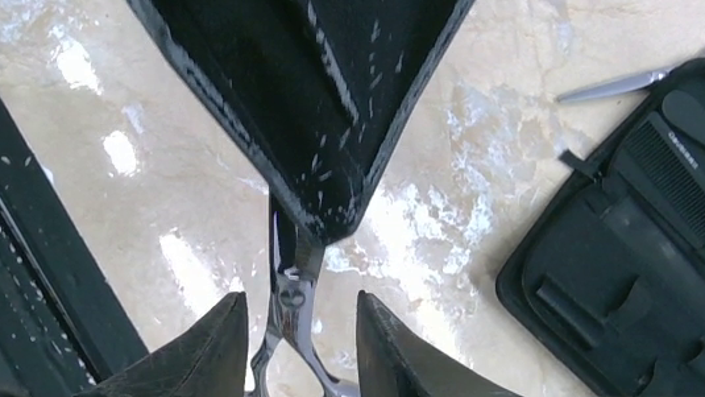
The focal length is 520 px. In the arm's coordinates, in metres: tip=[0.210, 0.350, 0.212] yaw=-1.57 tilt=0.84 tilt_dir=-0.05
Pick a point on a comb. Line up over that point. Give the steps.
Comb: pixel (677, 180)
Going straight down, the gripper lands at: (287, 256)
Offset right in the image: about 0.261 m
Offset up in the image: about 0.050 m
Image right, in the arm's axes = (cos(yaw), sin(yaw)) = (cos(-1.57), sin(-1.57)) = (0.001, -1.000)
Image up, in the arm's axes = (-sin(yaw), cos(yaw)) = (1.000, 0.001)
Move = offset right * image right + offset up * image up = 0.261 * (0.001, -1.000) + 0.050 * (1.000, 0.001) = (0.050, -0.261) m
Goal = tip + move = (0.210, 0.350) + (0.050, -0.261) = (0.260, 0.089) m
Distance to move = sqrt(0.050^2 + (-0.261)^2) = 0.266 m
Lined up before the move (within 0.02 m)? 0.266 >= 0.02, so no
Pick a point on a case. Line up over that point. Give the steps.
Case: pixel (612, 298)
Going straight down, the gripper lands at: (287, 256)
Offset right in the image: about 0.215 m
Offset up in the image: about -0.028 m
Image right, in the arm's axes = (cos(yaw), sin(yaw)) = (cos(-1.57), sin(-1.57)) = (0.001, -1.000)
Image up, in the arm's axes = (-sin(yaw), cos(yaw)) = (1.000, 0.001)
Move = offset right * image right + offset up * image up = 0.215 * (0.001, -1.000) + (-0.028) * (1.000, 0.001) = (-0.028, -0.215) m
Goal = tip + move = (0.210, 0.350) + (-0.028, -0.215) = (0.182, 0.135) m
Distance to move = sqrt((-0.028)^2 + (-0.215)^2) = 0.217 m
Lined up before the move (within 0.02 m)? 0.217 >= 0.02, so no
